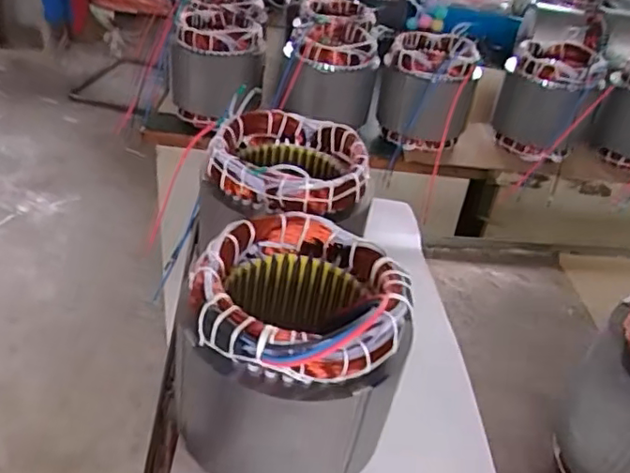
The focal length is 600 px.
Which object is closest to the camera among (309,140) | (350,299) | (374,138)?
(350,299)

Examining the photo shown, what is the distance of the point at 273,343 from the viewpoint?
34.0 centimetres

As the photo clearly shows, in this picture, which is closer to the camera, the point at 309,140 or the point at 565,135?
the point at 309,140

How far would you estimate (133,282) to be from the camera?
1877 millimetres

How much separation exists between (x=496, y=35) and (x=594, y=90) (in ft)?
2.217

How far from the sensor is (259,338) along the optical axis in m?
0.340

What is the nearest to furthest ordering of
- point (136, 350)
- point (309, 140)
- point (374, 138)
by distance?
point (309, 140), point (374, 138), point (136, 350)

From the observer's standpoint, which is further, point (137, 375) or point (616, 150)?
point (137, 375)

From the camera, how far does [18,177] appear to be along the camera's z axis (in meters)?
2.336

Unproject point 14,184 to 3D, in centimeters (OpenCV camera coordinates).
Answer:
(-115.7, -20.0, 228.0)

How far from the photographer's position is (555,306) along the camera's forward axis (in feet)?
2.210

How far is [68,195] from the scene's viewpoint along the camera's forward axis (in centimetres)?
224.5

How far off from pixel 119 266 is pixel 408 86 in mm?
1275

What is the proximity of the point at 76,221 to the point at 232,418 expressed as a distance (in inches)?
76.87

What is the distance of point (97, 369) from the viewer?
4.949 feet

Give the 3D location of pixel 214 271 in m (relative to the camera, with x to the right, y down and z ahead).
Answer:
(-0.065, 0.023, 0.385)

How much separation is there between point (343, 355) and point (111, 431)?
120.2 centimetres

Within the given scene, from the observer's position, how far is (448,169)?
106.0 cm

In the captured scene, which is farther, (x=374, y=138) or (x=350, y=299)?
(x=374, y=138)

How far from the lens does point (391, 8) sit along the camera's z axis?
5.283ft

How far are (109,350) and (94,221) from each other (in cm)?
68.9

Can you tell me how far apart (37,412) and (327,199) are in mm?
1188

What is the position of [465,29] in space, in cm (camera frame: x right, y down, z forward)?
(26.8, -36.9, 107.7)
